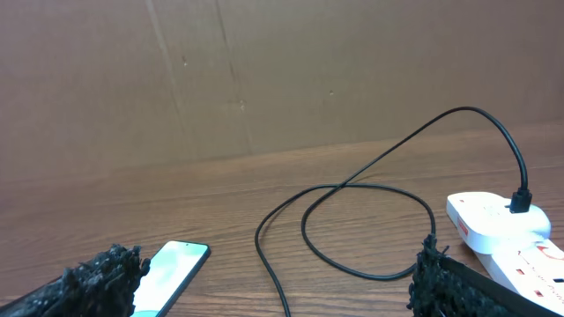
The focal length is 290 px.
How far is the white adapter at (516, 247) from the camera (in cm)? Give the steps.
Physical span ≈ 6.8 cm
Endpoints: (487, 269), (549, 223)
Span in pixels = √((549 − 487)² + (269 − 223)²) = 77 px
Depth = focal length × physical span / span in pixels = 290 × 6.8 / 77 = 25.6 cm
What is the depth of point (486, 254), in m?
0.279
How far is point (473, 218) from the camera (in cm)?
28.0
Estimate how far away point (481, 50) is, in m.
0.516
